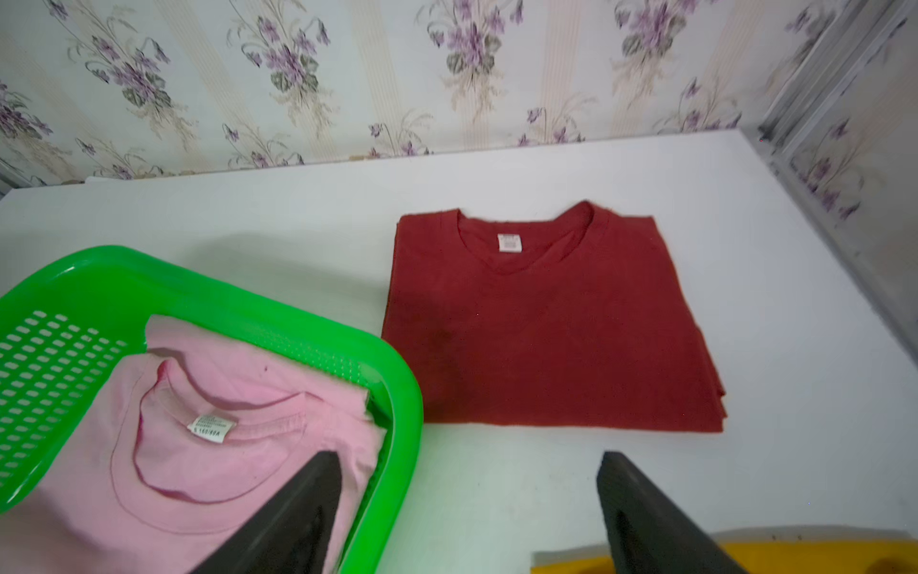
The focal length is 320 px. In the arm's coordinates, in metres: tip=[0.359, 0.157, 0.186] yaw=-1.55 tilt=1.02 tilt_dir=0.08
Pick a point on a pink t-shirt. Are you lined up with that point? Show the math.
Pink t-shirt: pixel (141, 497)
Where the gripper would land, going straight down: (486, 486)
Gap right in the picture ≈ -0.268 m
Gap up in the picture ≈ -0.008 m
Picture right, in the arm's axes = (cos(yaw), sin(yaw)) = (cos(-1.55), sin(-1.55)) = (0.021, -1.000)
Picture up, in the arm's axes = (-sin(yaw), cos(yaw)) = (1.000, 0.021)
Move = gap right × picture right + gap up × picture up = -0.268 × (0.021, -1.000) + (-0.008) × (1.000, 0.021) = (-0.014, 0.268) m
Target = tip + move = (0.359, 0.157) + (-0.014, 0.268) = (0.345, 0.425) m
Distance to move = √((-0.014)² + 0.268²) = 0.268 m
Lined up (within 0.02 m)? 0.268 ≥ 0.02, so no
